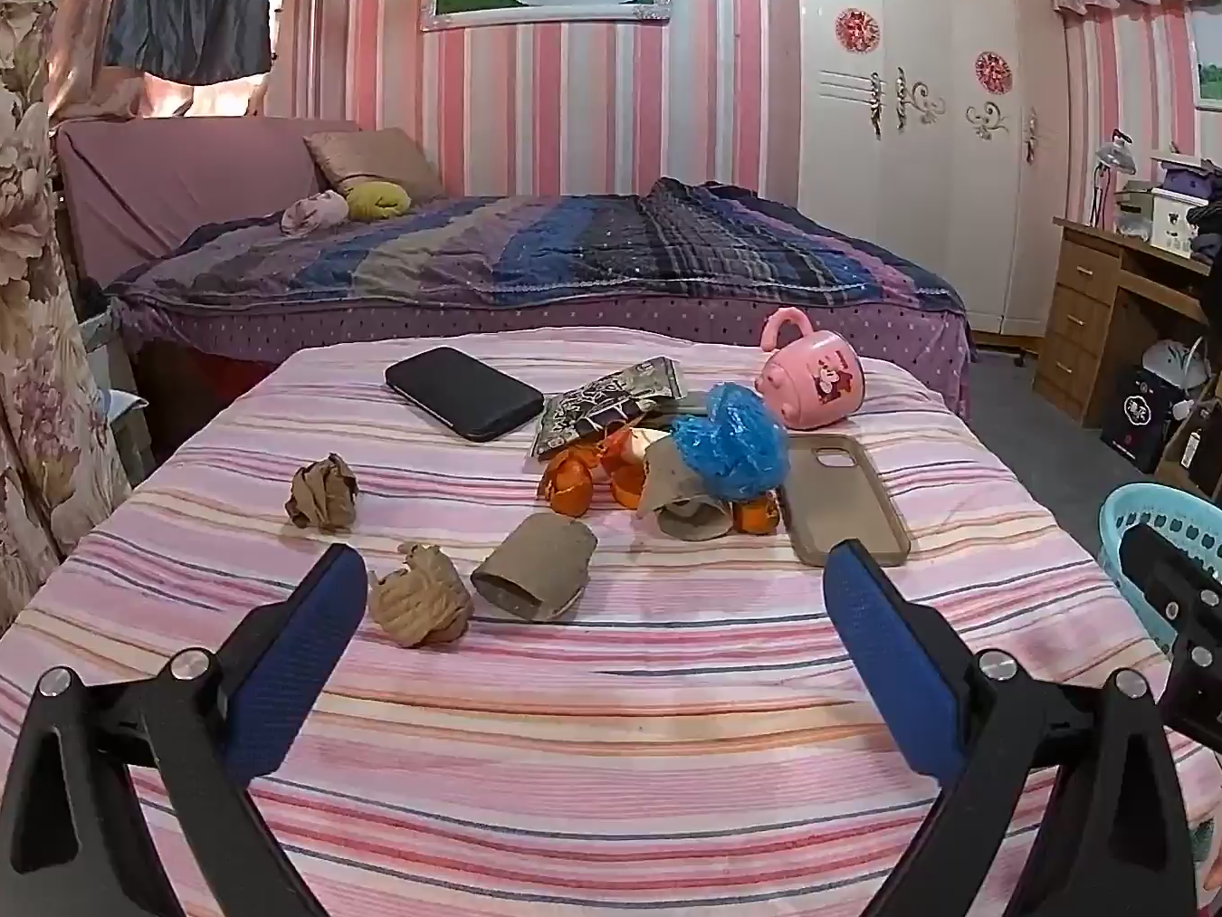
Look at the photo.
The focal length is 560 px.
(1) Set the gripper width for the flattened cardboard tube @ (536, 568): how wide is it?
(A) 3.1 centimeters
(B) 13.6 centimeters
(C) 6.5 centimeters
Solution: (C) 6.5 centimeters
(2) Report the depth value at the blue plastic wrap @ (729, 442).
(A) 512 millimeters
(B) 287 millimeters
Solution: (B) 287 millimeters
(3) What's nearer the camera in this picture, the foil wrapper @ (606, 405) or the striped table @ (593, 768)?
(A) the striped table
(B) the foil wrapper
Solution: (A) the striped table
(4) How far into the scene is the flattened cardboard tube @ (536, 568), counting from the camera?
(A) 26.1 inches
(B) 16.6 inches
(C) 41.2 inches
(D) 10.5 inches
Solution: (D) 10.5 inches
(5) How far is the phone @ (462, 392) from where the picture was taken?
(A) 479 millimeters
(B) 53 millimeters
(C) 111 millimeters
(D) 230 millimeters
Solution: (A) 479 millimeters
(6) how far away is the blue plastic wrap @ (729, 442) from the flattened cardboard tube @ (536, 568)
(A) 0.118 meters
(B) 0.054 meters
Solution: (A) 0.118 meters
